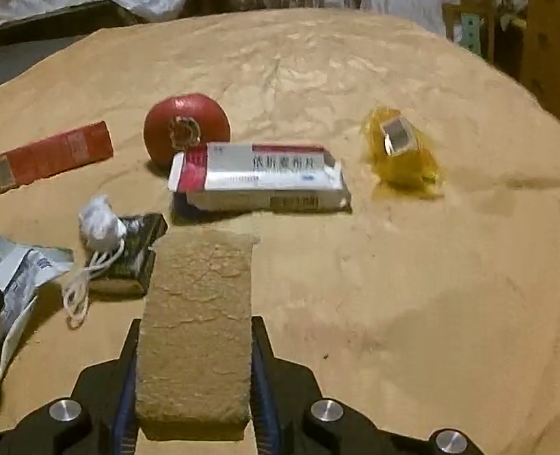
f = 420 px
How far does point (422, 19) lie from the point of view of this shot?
64.2 inches
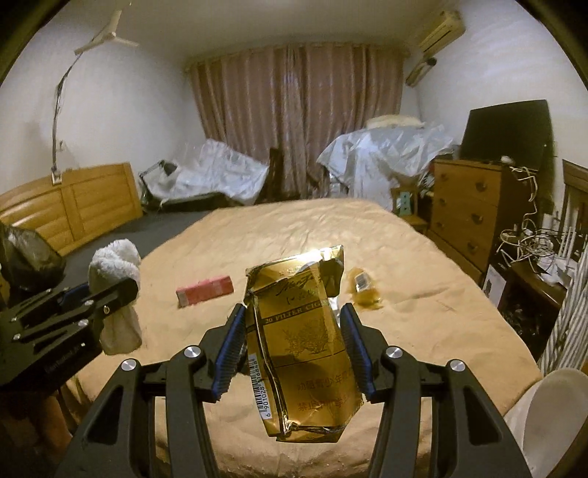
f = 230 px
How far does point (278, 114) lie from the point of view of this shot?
88.0 inches
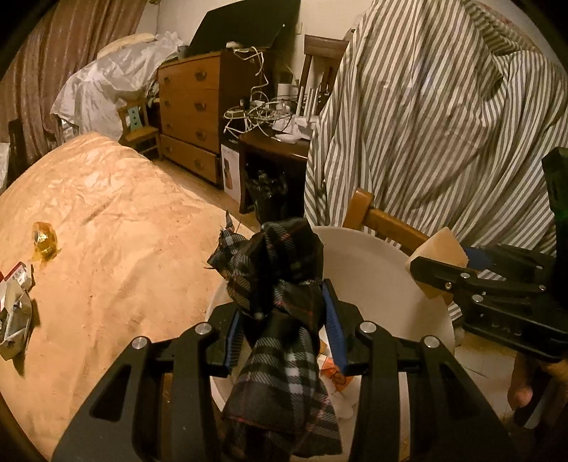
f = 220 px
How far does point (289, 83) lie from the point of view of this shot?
40.5 inches
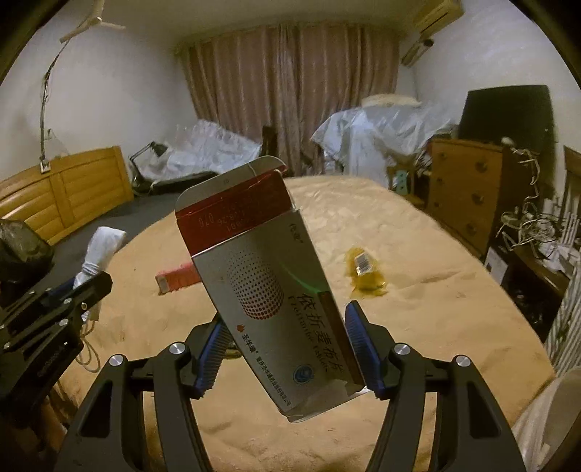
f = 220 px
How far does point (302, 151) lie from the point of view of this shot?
91.2 inches
